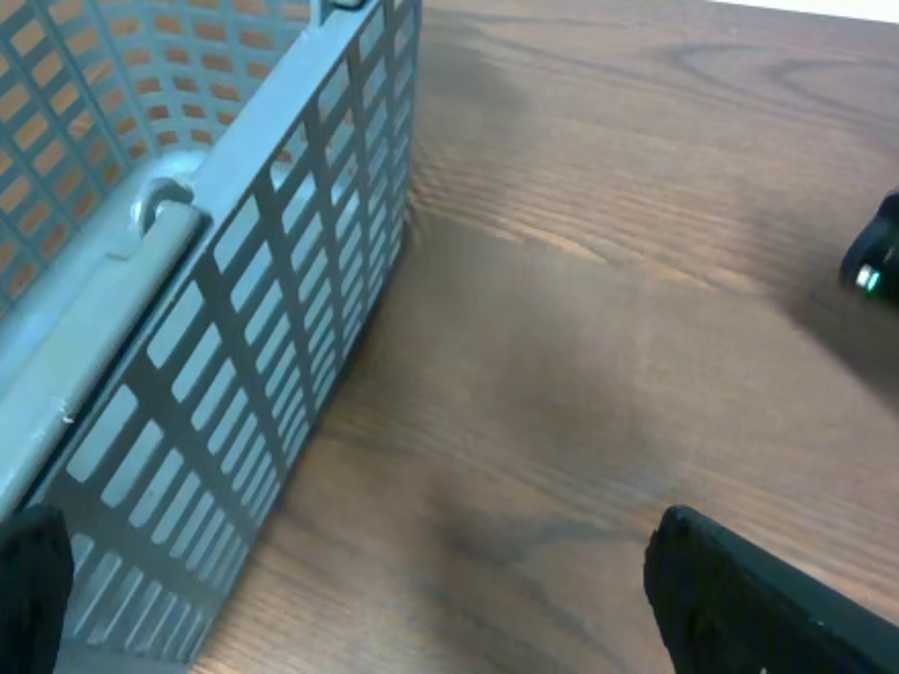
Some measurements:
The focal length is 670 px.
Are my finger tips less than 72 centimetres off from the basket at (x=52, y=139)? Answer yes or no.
Yes
